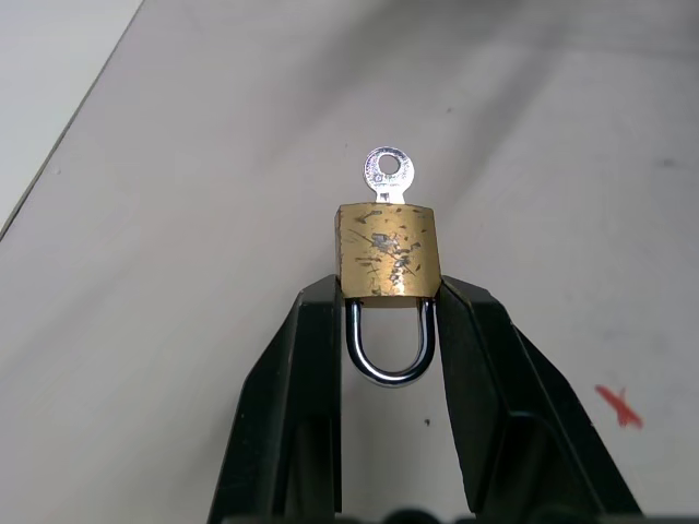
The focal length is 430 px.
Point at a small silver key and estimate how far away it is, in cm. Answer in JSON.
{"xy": [389, 186], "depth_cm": 9.9}
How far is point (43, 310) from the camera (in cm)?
13.1
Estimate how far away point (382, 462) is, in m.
0.098
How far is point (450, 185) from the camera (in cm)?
17.1
